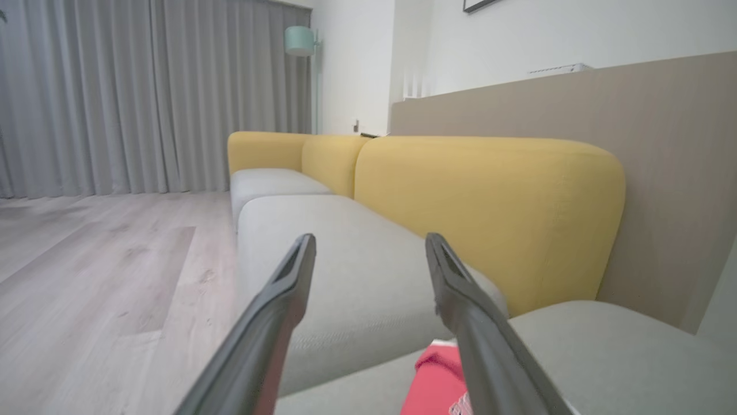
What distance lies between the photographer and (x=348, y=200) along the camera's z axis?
54.17 inches

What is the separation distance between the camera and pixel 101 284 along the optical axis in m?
1.156

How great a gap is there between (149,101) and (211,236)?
1948 millimetres

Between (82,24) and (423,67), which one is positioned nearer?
(423,67)

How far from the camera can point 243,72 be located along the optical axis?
3001 mm

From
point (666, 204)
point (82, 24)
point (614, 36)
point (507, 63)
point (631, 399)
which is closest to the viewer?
point (631, 399)

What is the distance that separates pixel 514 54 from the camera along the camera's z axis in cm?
127.1

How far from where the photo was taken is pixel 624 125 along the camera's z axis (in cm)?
72.8

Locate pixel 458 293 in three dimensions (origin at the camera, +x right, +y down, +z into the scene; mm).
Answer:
(25, 20, 78)

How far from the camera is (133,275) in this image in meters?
1.253

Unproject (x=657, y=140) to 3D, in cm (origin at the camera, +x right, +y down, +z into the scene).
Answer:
(71.9, -19.7, 66.7)

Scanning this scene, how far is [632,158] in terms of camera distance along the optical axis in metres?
0.717

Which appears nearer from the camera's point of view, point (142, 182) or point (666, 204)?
point (666, 204)

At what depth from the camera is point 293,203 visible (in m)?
1.213

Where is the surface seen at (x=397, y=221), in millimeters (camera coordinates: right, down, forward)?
(121, 7, 1168)

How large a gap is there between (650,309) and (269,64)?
11.803 feet

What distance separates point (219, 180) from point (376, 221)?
9.001 feet

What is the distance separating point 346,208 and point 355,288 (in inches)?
26.15

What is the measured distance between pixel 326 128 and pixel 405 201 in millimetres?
2067

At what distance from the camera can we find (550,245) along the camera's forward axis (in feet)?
2.086

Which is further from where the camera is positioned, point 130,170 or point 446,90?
point 130,170

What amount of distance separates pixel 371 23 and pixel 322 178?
1.117 metres

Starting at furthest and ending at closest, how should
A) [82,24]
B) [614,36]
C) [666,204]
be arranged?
1. [82,24]
2. [614,36]
3. [666,204]
